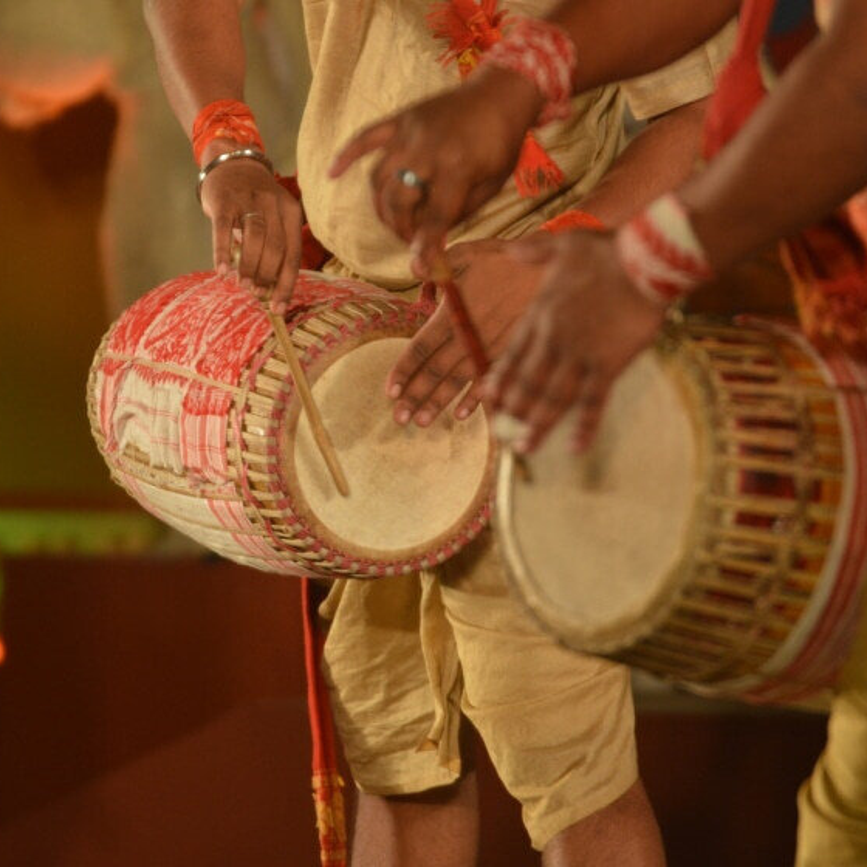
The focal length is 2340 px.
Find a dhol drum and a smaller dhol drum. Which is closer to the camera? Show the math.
Dhol drum: at (260, 442), depth ≈ 196.4 cm
Smaller dhol drum: at (709, 514), depth ≈ 155.4 cm
Compare the depths: 155.4 < 196.4
Closer to the camera: smaller dhol drum
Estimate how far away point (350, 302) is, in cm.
203.8
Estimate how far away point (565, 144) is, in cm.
217.6
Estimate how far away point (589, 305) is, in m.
1.517
